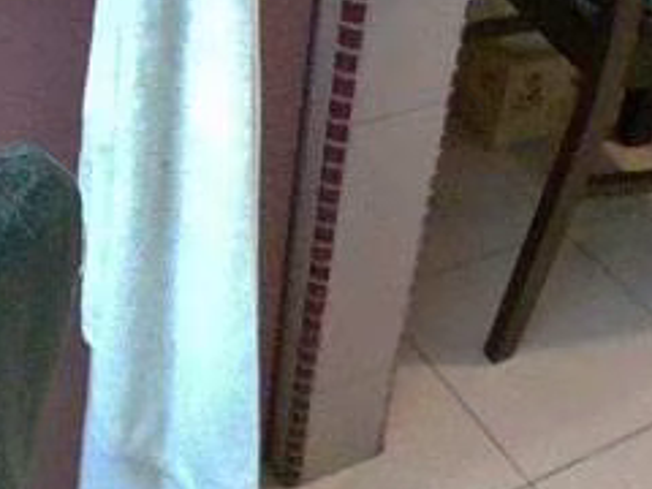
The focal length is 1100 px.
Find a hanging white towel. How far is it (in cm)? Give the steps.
Pixel: (167, 20)
Opposite edges: (93, 42), (258, 45)
Span in pixels = sqrt((258 - 93)^2 + (45 - 42)^2) = 165 px
Actual span ≈ 8.6 cm
Depth = focal length * actual span / span in pixels = 1100 * 8.6 / 165 = 57.3 cm
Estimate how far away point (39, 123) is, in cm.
67.6
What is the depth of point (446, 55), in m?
0.80
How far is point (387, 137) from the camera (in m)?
0.82
